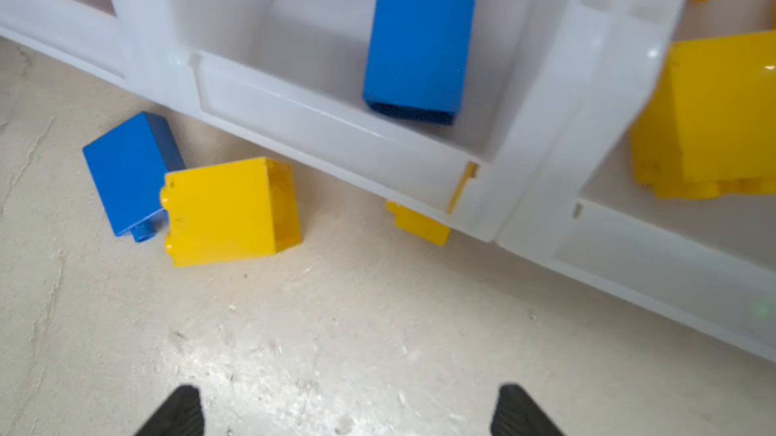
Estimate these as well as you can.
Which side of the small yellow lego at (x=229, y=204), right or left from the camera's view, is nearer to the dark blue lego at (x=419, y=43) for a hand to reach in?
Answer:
right
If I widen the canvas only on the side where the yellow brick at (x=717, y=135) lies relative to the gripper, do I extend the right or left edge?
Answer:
right
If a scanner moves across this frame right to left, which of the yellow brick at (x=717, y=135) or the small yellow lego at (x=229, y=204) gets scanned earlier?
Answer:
the yellow brick
